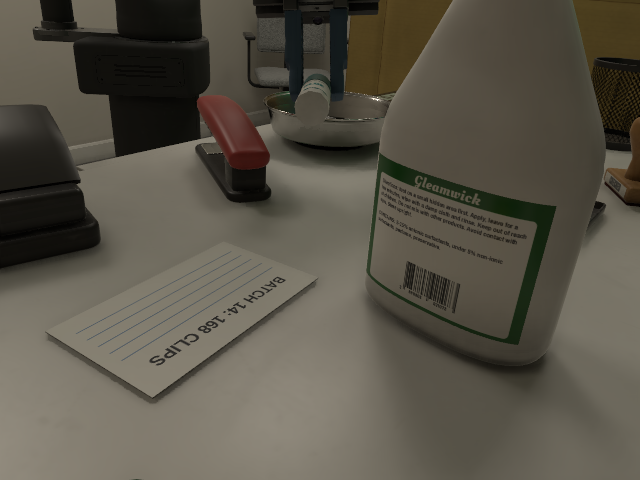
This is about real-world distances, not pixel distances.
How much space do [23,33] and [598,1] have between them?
2.52 meters

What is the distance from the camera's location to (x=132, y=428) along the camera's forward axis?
20.8cm

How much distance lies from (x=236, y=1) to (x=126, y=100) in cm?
268.6

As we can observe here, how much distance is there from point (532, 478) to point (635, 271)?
0.22 m

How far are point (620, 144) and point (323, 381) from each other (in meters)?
0.56

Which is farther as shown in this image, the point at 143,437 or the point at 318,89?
the point at 318,89

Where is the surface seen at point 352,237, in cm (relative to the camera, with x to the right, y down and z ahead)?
(2.3, -0.2, 37.6)

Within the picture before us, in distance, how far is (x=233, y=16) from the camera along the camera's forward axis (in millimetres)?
3350

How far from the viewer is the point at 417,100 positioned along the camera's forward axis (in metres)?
0.24

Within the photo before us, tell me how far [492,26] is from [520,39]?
0.01m

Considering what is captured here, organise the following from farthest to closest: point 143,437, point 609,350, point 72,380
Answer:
point 609,350 > point 72,380 > point 143,437

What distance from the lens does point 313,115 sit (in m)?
0.38

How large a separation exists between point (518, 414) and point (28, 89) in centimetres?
286.7

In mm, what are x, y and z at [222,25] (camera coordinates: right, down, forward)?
(-612, -1346, 3306)

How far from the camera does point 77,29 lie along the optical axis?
3.160 feet

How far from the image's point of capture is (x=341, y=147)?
563 mm

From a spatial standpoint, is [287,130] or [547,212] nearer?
[547,212]

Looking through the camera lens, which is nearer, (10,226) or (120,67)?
(10,226)

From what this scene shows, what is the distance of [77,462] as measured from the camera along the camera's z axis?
0.19 m

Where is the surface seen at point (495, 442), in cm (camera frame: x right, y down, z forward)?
(7.1, 8.2, 21.3)

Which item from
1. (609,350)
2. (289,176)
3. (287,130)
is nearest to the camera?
(609,350)

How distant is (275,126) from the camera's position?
0.56m

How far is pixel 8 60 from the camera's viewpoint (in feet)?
7.99
